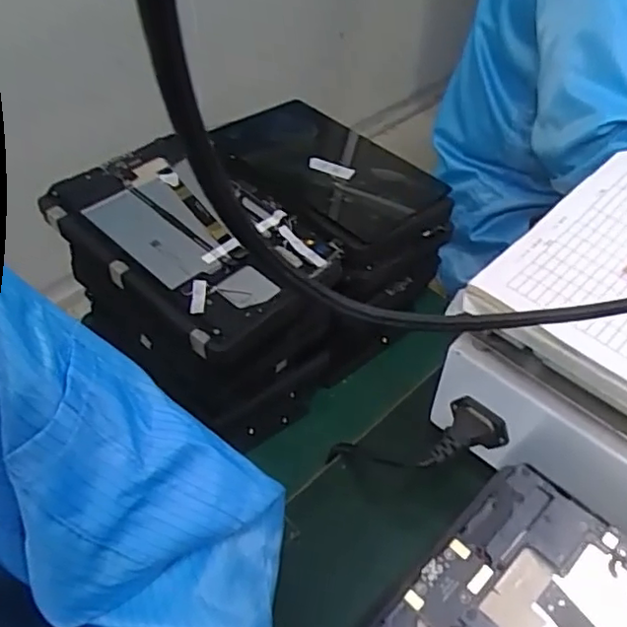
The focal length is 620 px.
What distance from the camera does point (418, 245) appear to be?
0.68 m

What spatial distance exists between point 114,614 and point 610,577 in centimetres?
23.2

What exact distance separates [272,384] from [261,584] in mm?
299

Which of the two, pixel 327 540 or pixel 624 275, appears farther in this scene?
pixel 327 540

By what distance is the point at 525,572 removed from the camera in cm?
26.6

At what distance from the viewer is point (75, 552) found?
272 millimetres

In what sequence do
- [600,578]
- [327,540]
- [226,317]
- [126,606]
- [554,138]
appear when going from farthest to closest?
[554,138], [226,317], [327,540], [126,606], [600,578]

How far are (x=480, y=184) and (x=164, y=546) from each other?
0.73 metres

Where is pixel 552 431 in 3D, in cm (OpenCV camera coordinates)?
(14.2, 7.0, 36.7)

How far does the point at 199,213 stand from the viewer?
0.59 meters

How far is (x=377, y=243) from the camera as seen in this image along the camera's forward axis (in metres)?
0.62

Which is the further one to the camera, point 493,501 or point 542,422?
point 542,422

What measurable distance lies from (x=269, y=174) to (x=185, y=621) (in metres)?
0.49

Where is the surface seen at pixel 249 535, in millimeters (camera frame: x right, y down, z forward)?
(-37, 128, 358)

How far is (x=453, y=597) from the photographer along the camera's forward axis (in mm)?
256

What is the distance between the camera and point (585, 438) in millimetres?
352

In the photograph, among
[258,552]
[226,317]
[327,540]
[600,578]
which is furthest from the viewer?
[226,317]

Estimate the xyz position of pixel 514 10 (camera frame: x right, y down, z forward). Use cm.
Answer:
(24.8, -37.5, 76.5)

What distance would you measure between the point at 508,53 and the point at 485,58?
0.04m

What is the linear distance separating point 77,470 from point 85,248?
0.34 meters

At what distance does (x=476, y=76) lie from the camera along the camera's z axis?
34.06 inches

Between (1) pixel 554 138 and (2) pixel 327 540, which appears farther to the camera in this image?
(1) pixel 554 138

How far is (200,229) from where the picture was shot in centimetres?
57.5
